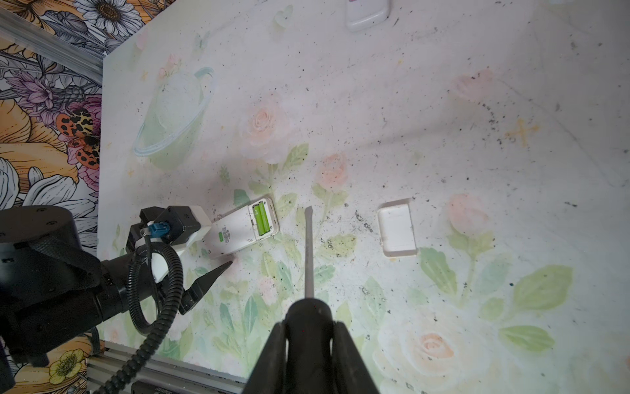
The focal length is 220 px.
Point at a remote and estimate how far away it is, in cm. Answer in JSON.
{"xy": [239, 231], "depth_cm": 34.4}
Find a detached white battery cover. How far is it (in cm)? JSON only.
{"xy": [396, 226], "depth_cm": 26.1}
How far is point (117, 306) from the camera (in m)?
0.243
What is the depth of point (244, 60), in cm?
38.8
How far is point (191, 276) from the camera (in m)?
0.409
